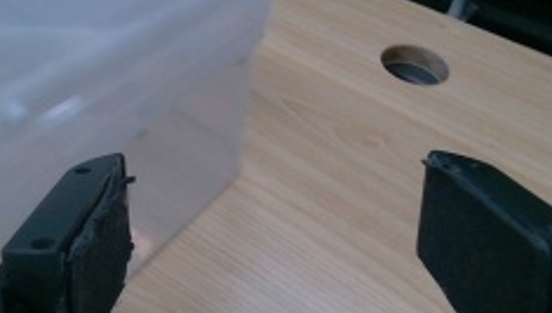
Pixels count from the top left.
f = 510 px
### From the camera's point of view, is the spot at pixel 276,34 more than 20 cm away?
Yes

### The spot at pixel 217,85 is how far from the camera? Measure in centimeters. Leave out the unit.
22.2

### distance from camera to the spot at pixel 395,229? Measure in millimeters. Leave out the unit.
273

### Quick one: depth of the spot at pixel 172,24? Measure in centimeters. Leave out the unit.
17.7

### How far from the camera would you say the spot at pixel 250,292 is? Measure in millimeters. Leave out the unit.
236

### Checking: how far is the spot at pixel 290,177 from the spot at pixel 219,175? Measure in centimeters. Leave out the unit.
4.5

